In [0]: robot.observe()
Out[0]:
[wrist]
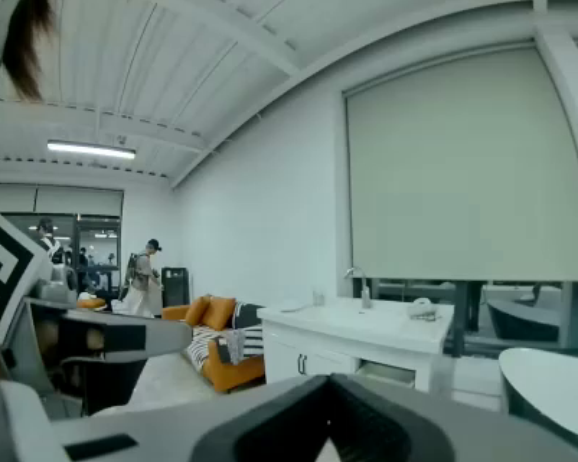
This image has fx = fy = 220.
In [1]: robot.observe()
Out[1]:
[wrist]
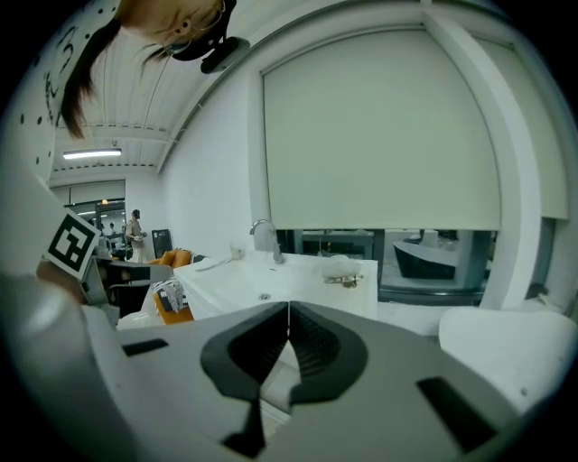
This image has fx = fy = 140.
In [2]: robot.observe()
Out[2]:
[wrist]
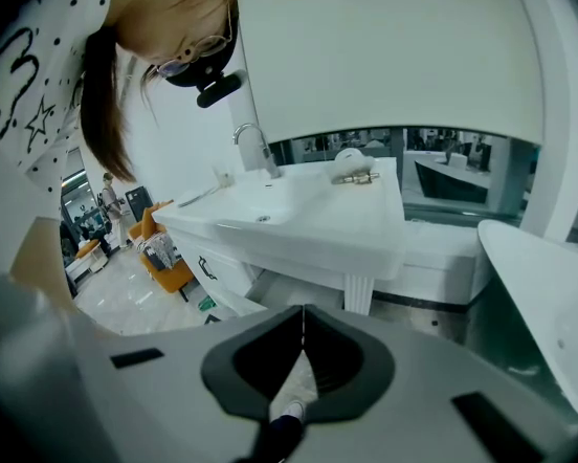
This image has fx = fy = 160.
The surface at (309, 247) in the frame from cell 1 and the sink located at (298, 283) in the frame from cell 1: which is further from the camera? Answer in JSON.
{"estimate": "surface at (309, 247) in the frame from cell 1"}
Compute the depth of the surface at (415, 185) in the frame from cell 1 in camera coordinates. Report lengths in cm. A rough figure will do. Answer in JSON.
{"estimate_cm": 54}
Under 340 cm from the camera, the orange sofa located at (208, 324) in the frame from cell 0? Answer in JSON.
{"estimate": true}
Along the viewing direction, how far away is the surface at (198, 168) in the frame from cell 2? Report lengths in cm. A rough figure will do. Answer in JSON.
{"estimate_cm": 111}
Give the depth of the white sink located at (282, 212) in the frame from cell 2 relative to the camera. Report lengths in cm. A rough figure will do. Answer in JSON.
{"estimate_cm": 63}
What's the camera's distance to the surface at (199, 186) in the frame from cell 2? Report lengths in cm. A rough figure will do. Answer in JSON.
{"estimate_cm": 123}
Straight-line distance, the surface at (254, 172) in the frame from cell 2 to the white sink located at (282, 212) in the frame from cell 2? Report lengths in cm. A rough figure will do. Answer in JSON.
{"estimate_cm": 35}
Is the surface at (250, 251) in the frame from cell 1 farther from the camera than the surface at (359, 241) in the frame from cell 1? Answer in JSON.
{"estimate": false}
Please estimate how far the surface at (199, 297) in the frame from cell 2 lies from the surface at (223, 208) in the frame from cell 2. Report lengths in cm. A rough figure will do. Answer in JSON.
{"estimate_cm": 96}
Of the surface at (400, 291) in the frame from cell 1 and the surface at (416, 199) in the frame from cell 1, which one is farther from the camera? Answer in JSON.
{"estimate": "surface at (400, 291) in the frame from cell 1"}
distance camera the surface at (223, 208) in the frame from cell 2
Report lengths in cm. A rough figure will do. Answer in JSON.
{"estimate_cm": 69}
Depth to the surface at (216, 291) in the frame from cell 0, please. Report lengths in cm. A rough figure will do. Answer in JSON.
{"estimate_cm": 276}
